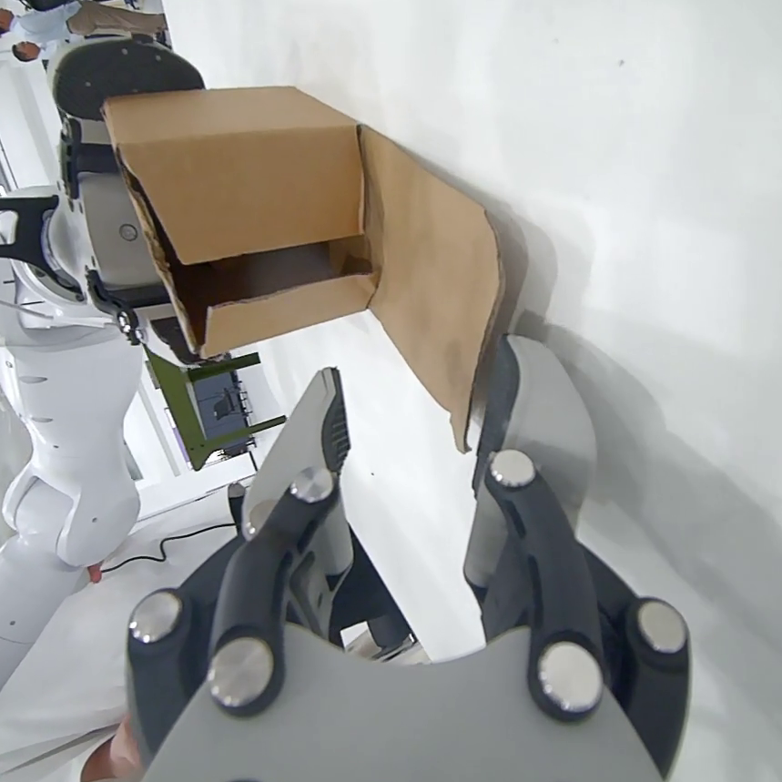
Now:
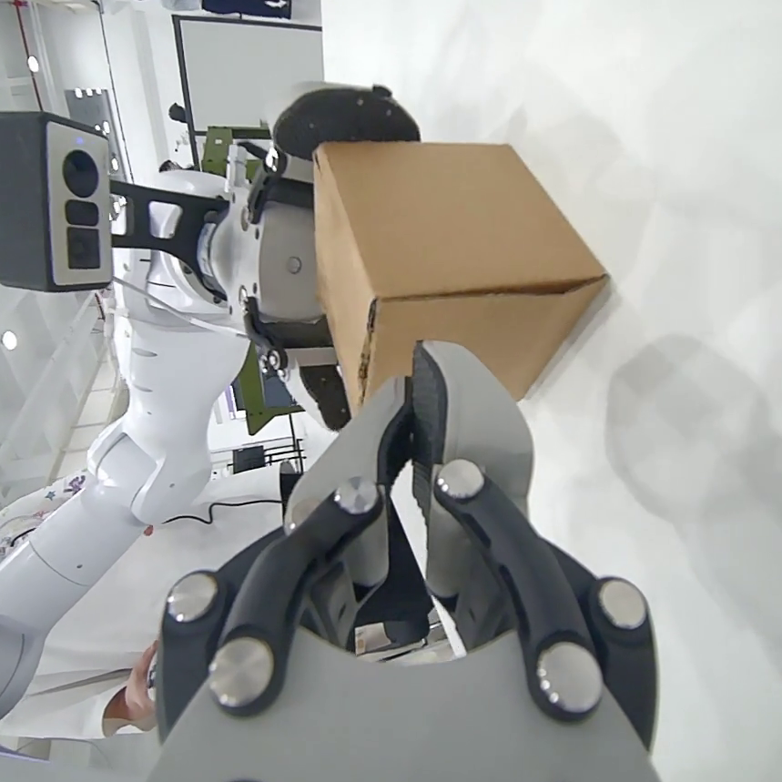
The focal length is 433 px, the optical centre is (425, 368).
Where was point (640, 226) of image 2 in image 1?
[399, 114]
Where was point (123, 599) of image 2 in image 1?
[84, 662]
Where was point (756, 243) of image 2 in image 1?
[464, 86]
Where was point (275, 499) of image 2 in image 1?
[227, 522]
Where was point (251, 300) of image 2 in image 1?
[93, 273]
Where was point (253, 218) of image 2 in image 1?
[72, 193]
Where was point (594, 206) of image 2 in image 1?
[370, 113]
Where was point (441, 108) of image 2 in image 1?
[263, 75]
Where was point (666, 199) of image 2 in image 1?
[408, 80]
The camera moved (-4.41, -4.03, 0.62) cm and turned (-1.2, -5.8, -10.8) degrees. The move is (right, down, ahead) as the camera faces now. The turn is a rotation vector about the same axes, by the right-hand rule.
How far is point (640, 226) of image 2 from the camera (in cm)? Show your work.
In image 1: (399, 114)
Lens distortion: small
Corrected for the turn = (399, 114) rotated by (1.2, 5.8, 10.8) degrees = (492, 104)
Parallax in x = 492 - 640 = -148 px
Pixels from centre = 492 - 425 = 67 px
Depth = (focal length * move right - pixels from centre * move ahead) / parallax = (433 * (-4.41) - 67 * 0.62) / (-148) = (-1909.53 - 41.54) / (-148) = -1951.07 / (-148) = 13.2 cm
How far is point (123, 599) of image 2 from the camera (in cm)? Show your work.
In image 1: (84, 662)
Lens distortion: too large to triangulate
Depth: about 72.3 cm
